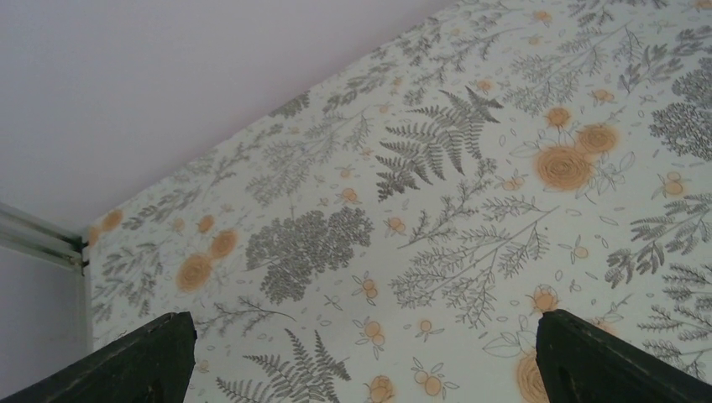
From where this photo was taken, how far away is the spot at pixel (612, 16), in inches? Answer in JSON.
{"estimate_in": 14.8}
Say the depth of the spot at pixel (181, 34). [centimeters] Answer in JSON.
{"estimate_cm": 35.2}
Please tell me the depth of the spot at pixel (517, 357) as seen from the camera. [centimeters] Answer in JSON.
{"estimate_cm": 25.5}
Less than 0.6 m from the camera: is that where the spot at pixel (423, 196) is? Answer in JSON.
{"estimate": true}
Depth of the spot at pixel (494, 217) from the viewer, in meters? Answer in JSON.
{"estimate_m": 0.309}
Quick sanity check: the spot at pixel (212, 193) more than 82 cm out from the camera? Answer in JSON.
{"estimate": false}
